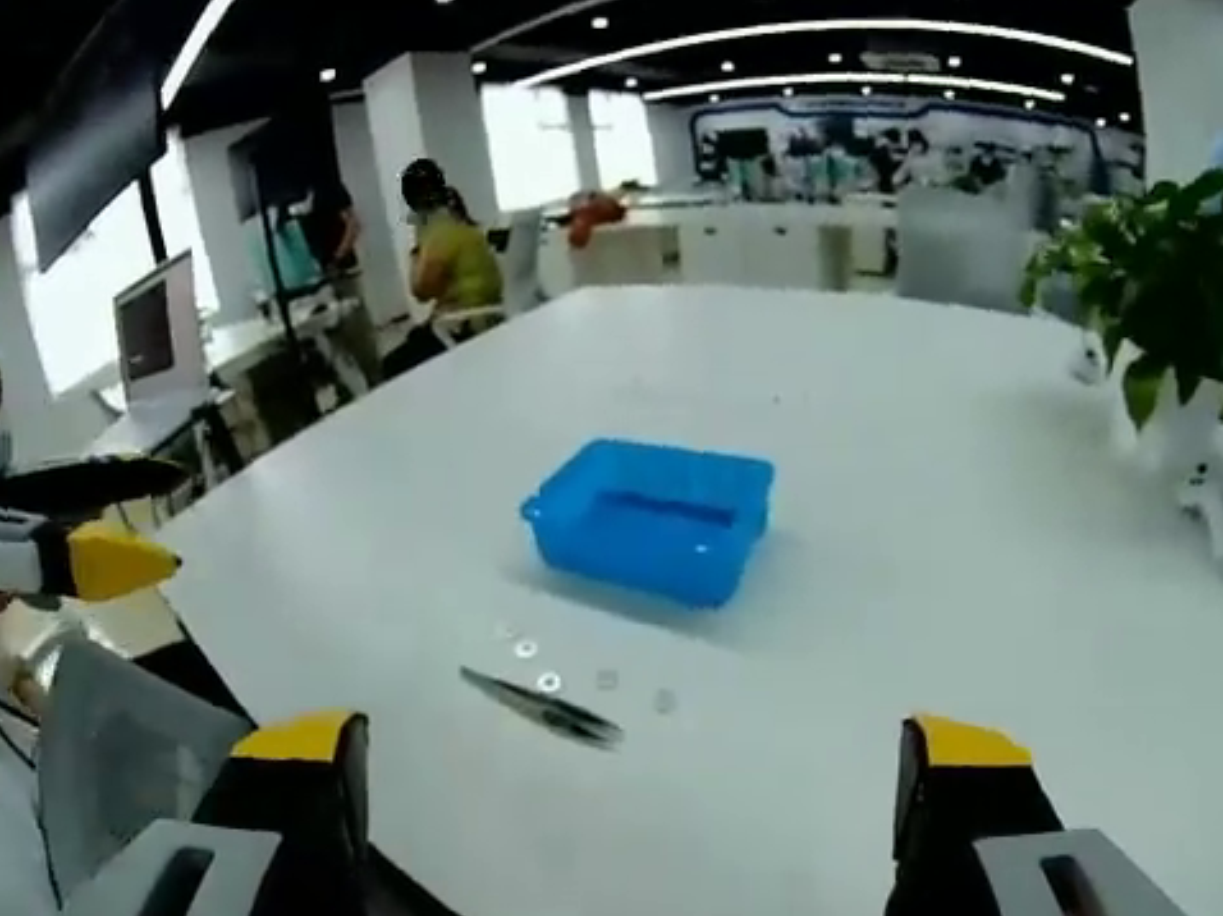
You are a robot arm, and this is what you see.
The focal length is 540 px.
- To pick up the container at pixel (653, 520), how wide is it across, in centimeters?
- 17 cm
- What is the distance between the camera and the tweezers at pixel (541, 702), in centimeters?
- 30 cm
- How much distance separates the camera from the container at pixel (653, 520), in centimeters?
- 39 cm
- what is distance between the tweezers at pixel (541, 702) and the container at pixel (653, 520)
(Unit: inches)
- 6 in
